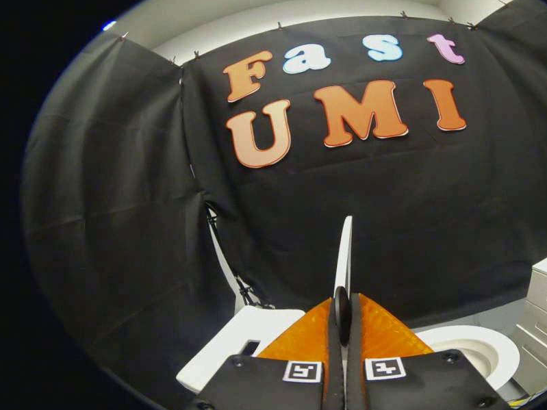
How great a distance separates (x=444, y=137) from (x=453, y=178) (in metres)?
0.223

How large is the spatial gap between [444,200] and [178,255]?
1227 mm

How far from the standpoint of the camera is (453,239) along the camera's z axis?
30.69 inches

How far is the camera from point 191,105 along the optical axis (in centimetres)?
113.6

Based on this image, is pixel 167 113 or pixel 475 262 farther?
pixel 167 113

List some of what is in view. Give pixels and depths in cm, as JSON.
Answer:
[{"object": "tank", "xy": [242, 341], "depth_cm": 38.8}]

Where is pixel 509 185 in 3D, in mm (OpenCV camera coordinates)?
(1095, -128, 623)

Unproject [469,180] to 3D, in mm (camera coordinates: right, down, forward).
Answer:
(859, -141, 715)

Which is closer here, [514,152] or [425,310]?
[514,152]

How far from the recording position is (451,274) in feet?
2.645

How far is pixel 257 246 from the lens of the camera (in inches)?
48.37

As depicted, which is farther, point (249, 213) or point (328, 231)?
point (249, 213)

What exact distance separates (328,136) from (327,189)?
26.9 cm

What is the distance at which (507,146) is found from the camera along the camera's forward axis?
0.599 meters

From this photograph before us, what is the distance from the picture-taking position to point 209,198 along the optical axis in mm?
1190

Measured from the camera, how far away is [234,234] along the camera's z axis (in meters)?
1.246

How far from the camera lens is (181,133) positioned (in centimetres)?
113.0

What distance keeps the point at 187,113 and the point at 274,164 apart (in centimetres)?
65.3
